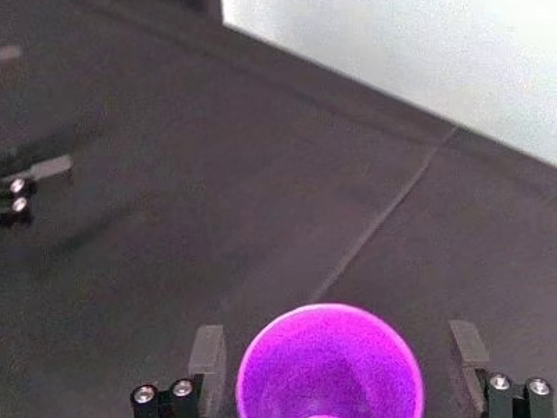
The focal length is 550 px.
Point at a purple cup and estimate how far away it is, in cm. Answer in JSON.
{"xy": [330, 378], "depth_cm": 24.5}
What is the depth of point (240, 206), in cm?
38.8
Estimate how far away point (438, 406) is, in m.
0.286
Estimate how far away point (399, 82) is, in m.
0.808
